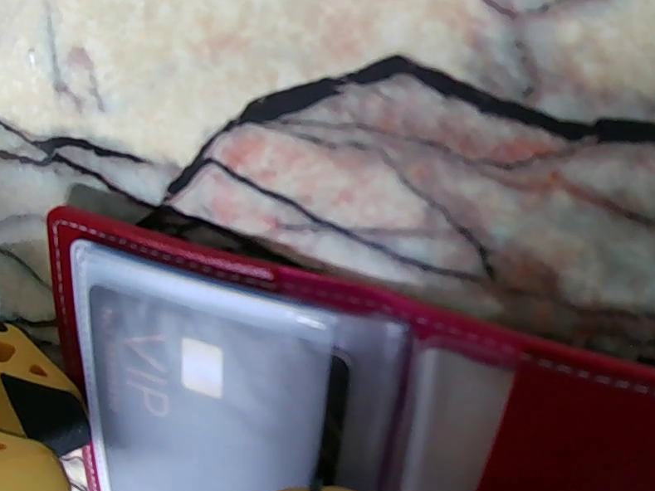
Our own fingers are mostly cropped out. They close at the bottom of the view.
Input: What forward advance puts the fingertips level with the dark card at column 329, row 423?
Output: 6 mm
